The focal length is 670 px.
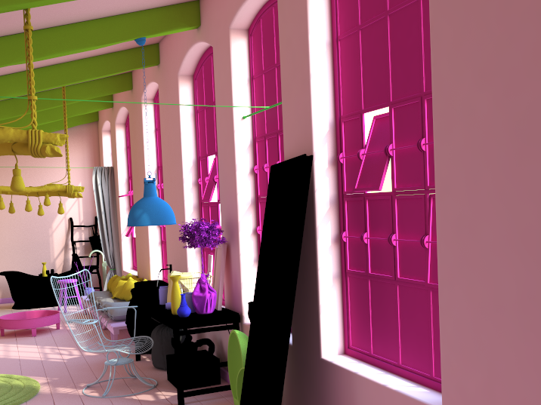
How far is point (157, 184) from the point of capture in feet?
35.2

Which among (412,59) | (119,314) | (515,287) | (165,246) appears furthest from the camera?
(165,246)

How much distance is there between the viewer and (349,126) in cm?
486

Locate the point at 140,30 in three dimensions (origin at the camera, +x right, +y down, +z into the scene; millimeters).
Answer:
(-1354, -1805, 7230)

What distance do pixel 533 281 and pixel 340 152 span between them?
7.56ft

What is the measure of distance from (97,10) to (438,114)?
4389 millimetres

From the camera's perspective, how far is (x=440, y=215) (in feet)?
11.5

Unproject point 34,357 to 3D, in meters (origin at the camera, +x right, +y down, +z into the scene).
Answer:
(-3.07, 2.02, 8.85)

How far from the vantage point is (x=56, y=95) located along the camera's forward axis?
10.8m

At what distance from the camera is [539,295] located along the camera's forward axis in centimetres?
285

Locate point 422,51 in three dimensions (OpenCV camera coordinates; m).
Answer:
(0.91, -0.90, 3.98)

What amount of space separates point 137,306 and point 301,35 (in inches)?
152

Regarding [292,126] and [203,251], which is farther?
[203,251]

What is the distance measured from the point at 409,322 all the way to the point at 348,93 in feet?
5.65

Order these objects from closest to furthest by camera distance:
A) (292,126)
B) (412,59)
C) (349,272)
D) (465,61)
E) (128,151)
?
(465,61), (412,59), (349,272), (292,126), (128,151)

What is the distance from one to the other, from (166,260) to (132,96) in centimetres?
283

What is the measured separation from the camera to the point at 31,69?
5035 millimetres

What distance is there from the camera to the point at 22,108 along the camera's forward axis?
34.8ft

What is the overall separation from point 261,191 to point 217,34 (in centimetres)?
171

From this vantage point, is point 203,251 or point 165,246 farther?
point 165,246

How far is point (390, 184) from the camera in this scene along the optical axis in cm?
1184

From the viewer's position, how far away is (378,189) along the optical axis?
4.32 meters

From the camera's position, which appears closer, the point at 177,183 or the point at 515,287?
the point at 515,287
